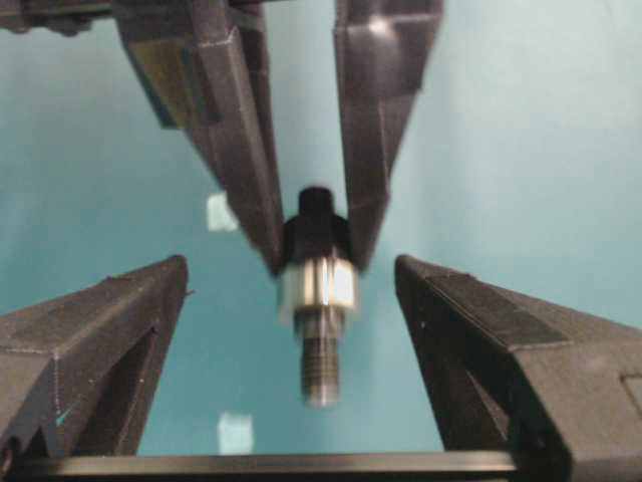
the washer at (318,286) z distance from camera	0.134 m
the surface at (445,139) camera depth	0.264 m
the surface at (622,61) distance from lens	0.275 m
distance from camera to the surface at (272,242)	0.140 m
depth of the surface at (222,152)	0.128 m
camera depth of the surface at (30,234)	0.250 m
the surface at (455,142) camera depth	0.263 m
